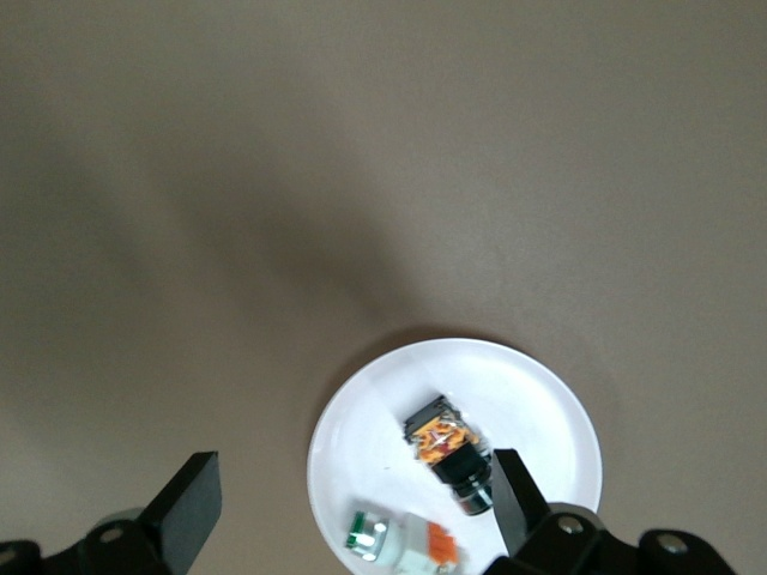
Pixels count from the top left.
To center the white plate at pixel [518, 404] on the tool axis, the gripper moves 96 mm to the right and 29 mm down.
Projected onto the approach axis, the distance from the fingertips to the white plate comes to 129 mm.
